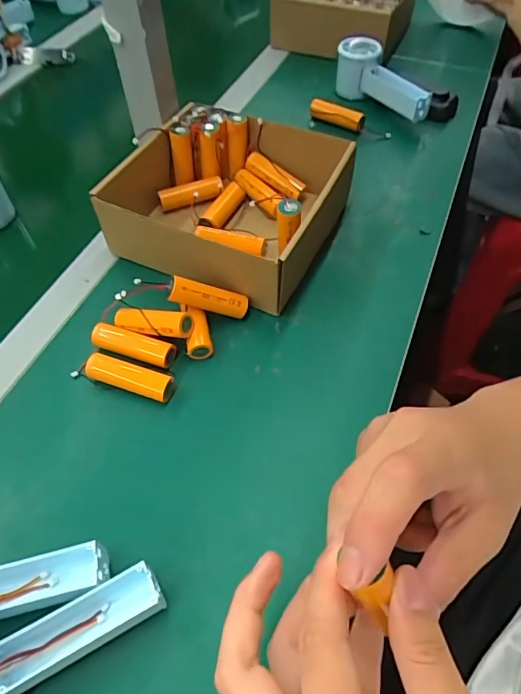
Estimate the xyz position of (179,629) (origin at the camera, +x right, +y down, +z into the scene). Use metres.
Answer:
(-0.051, 0.177, 0.304)

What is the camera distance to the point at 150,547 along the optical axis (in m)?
0.336

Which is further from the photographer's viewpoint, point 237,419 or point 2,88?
point 2,88

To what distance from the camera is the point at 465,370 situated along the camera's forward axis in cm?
106.2

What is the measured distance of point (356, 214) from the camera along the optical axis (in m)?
0.518

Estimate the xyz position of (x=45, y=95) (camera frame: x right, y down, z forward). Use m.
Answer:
(-0.486, -0.568, 1.095)

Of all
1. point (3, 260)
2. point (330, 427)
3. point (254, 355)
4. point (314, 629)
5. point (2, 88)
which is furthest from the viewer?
point (2, 88)

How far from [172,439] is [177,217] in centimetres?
26.3

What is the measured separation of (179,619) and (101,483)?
11.2cm

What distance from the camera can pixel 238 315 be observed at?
433 mm

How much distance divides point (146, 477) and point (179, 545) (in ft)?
0.182

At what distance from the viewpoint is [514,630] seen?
0.364 meters

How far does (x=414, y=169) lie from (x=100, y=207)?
1.207 ft

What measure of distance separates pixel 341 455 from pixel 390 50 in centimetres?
68.5

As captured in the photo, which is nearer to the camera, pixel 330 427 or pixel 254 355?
pixel 330 427

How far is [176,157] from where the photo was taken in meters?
0.514

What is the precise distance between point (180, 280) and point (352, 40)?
1.472 ft

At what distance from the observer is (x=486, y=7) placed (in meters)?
0.778

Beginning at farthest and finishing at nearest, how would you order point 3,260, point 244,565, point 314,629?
point 3,260 → point 244,565 → point 314,629

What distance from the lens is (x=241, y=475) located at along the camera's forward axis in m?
0.359

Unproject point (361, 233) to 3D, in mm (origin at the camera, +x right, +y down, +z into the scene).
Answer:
(105, -118, 503)

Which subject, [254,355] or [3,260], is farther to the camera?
[3,260]

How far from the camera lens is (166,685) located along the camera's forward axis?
28.7 cm
